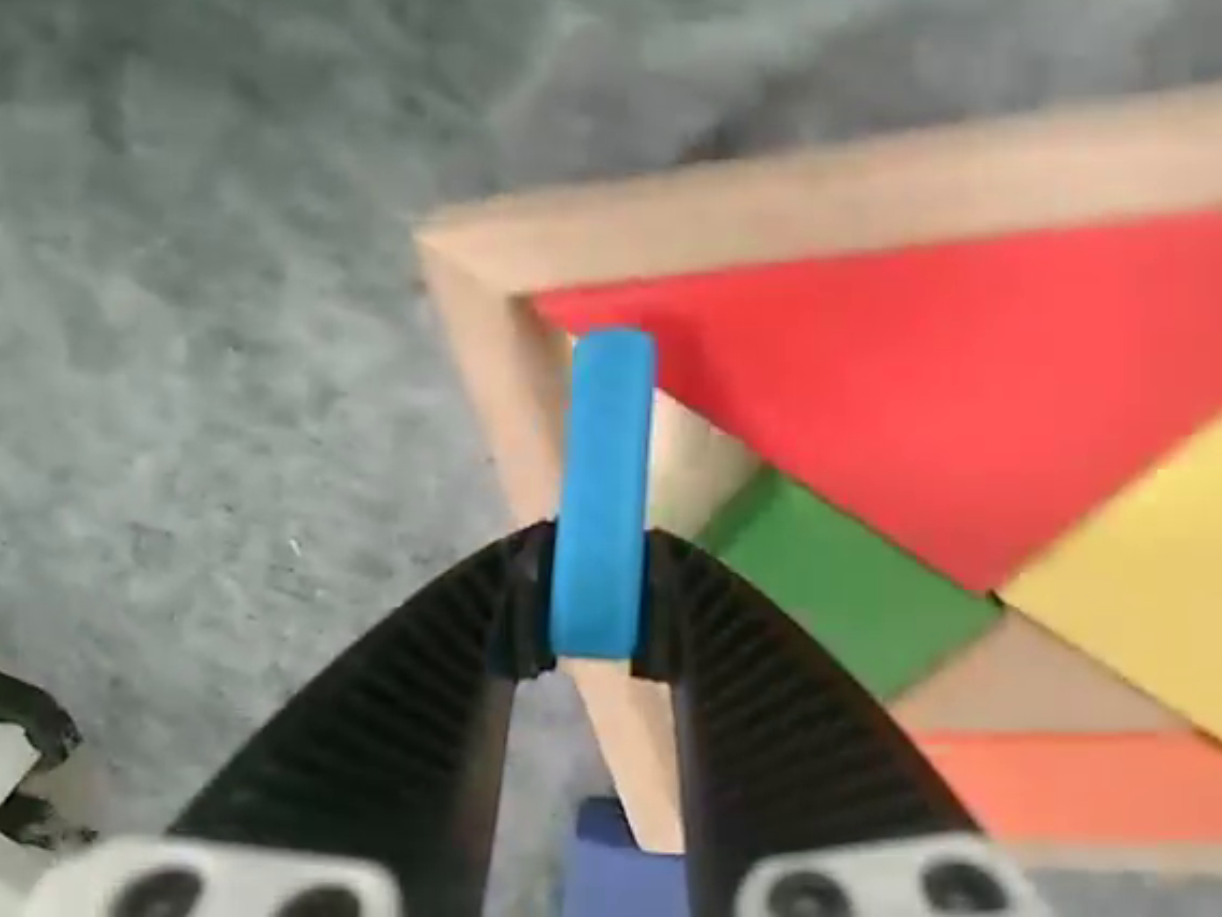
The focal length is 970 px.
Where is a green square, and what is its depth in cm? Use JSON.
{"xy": [846, 584], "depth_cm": 13.4}
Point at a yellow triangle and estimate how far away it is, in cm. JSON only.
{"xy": [1201, 597], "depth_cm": 12.9}
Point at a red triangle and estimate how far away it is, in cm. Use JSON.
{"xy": [964, 377], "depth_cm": 11.6}
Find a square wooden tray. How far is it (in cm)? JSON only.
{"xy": [508, 369], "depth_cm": 13.1}
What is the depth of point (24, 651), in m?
0.189
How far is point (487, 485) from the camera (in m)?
0.150
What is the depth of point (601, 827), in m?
0.185
